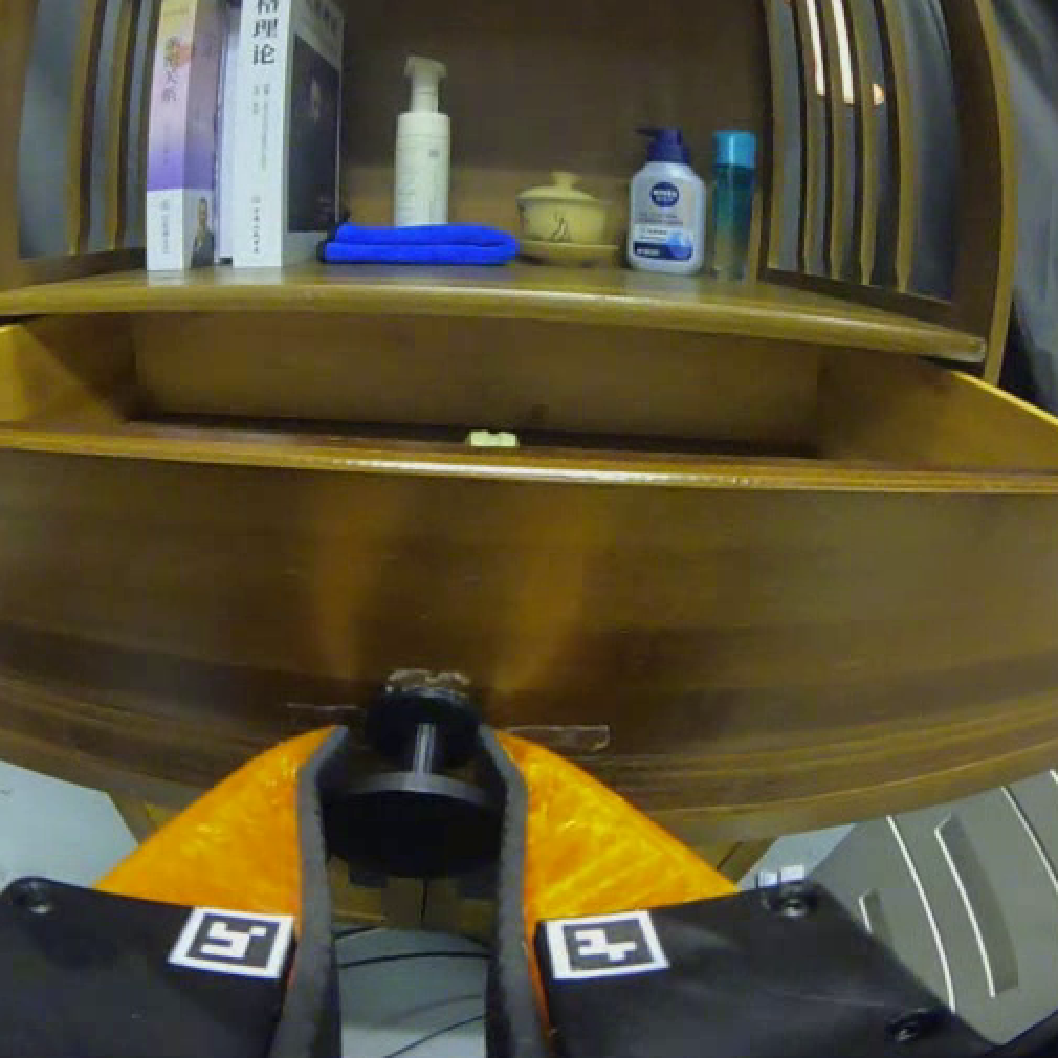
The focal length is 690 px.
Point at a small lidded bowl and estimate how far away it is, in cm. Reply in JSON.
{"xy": [564, 214], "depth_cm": 47.2}
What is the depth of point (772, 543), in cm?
11.4
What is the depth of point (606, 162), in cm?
55.4
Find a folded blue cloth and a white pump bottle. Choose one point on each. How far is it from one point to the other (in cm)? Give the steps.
Folded blue cloth: pixel (422, 244), depth ≈ 45.2 cm
White pump bottle: pixel (422, 149), depth ≈ 47.8 cm
Difference across the image ≈ 10.4 cm
Depth difference = 47.8 − 45.2 = 2.6 cm
Straight-line distance = √(difference across the image² + depth difference²) = √(10.4² + 2.6²) = 10.7 cm
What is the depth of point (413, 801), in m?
0.10
